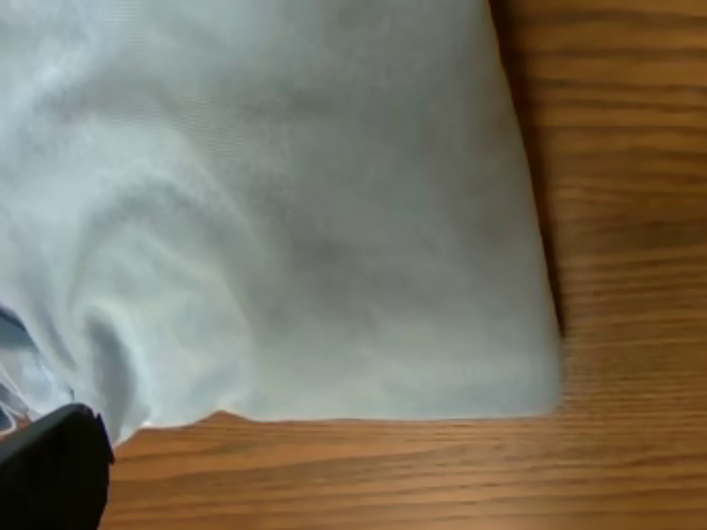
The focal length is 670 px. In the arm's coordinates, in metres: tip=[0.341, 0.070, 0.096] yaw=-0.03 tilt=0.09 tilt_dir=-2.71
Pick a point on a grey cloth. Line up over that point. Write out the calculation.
Grey cloth: at (143, 135)
Spot straight below the gripper: (451, 155)
Error right in the image: about -0.086 m
Error up in the image: about 0.004 m
Image right, in the arm's axes = (cos(yaw), sin(yaw)) = (cos(-0.03), sin(-0.03)) = (1.000, -0.030)
Image up, in the arm's axes = (-sin(yaw), cos(yaw)) = (0.030, 1.000)
Move = error right * image right + error up * image up = -0.086 * (1.000, -0.030) + 0.004 * (0.030, 1.000) = (-0.086, 0.007) m
New position = tip + move = (0.341, 0.070) + (-0.086, 0.007) = (0.255, 0.077) m
Distance to move = sqrt((-0.086)^2 + 0.007^2) = 0.086 m
Lined up to begin with (within 0.02 m)? 0.086 >= 0.02, so no
